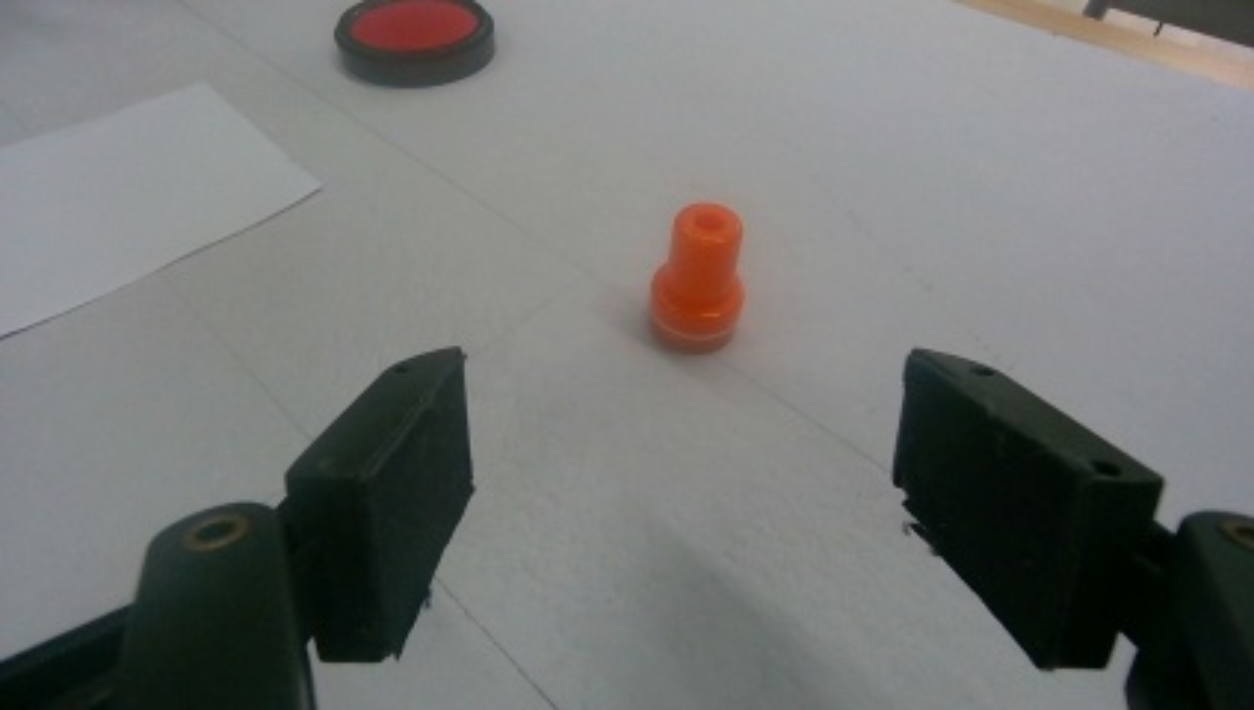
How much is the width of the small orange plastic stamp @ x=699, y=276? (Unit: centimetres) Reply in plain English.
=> Measured across, the small orange plastic stamp @ x=699, y=276 comes to 2.4 cm.
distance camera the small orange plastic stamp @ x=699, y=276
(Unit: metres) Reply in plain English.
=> The distance between the lens and the small orange plastic stamp @ x=699, y=276 is 0.167 m.
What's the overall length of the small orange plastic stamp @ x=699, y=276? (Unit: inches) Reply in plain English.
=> End to end, the small orange plastic stamp @ x=699, y=276 spans about 1.6 in.
